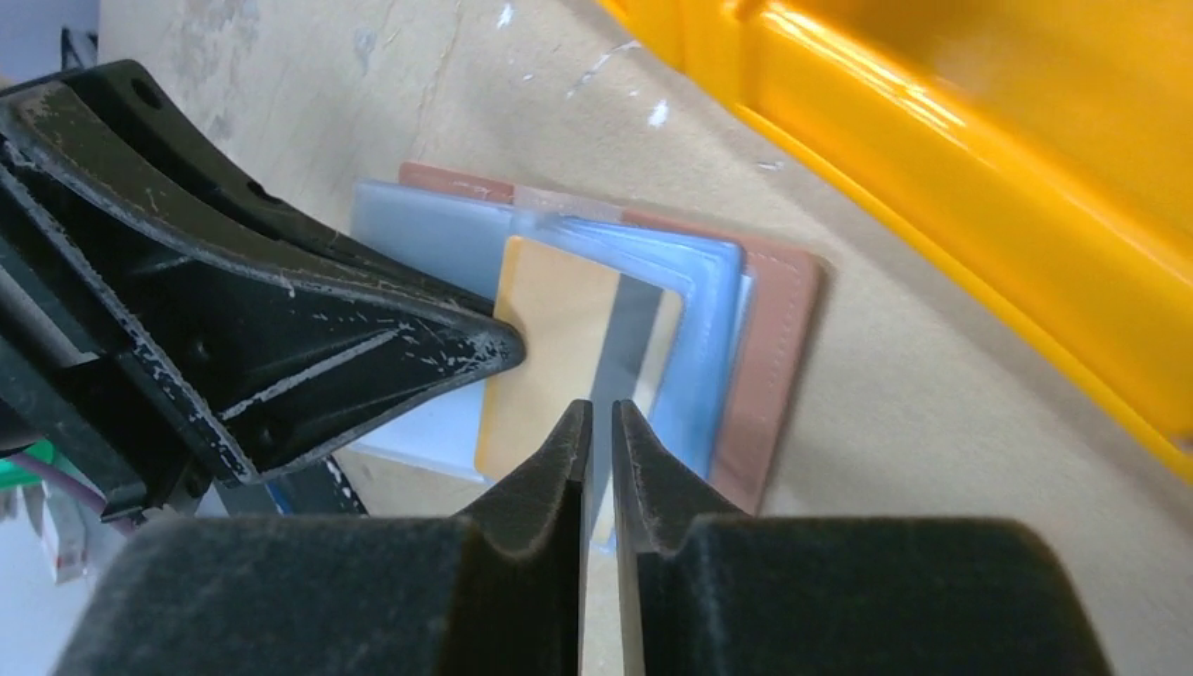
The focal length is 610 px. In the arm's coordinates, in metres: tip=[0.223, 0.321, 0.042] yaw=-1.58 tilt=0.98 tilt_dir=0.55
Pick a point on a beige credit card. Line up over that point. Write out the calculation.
Beige credit card: at (594, 317)
Where the gripper would land: (657, 395)
Offset right in the picture ~ -0.017 m
Offset up in the picture ~ 0.021 m
Picture right, in the arm's axes = (cos(yaw), sin(yaw)) = (cos(-1.58), sin(-1.58)) = (-0.009, -1.000)
Picture up, in the arm's axes = (-sin(yaw), cos(yaw)) = (1.000, -0.009)
Move = offset right * picture right + offset up * picture up = -0.017 * (-0.009, -1.000) + 0.021 * (1.000, -0.009) = (0.021, 0.017) m
Goal = tip + move = (0.223, 0.321) + (0.021, 0.017) = (0.244, 0.338) m
Distance to move = sqrt(0.021**2 + 0.017**2) = 0.027 m
Lined up before the move (within 0.02 m)? 0.027 >= 0.02, so no
